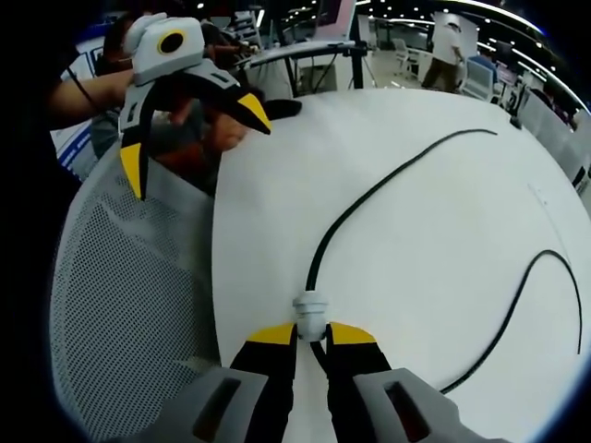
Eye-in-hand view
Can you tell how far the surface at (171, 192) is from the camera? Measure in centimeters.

Looking through the camera, the surface at (171, 192) is about 22.5 centimeters away.

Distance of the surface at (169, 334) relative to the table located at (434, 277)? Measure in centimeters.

The distance from the table located at (434, 277) to the surface at (169, 334) is 28.5 centimeters.

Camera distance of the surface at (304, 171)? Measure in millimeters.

From the lens, the surface at (304, 171) is about 260 millimeters away.

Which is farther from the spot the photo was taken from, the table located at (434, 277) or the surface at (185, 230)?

Of the table located at (434, 277) and the surface at (185, 230), the one sitting further away is the surface at (185, 230).

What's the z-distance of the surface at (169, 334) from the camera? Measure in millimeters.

The camera sees the surface at (169, 334) at a depth of 154 millimeters.

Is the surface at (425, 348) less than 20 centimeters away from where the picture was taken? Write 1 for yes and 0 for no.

1

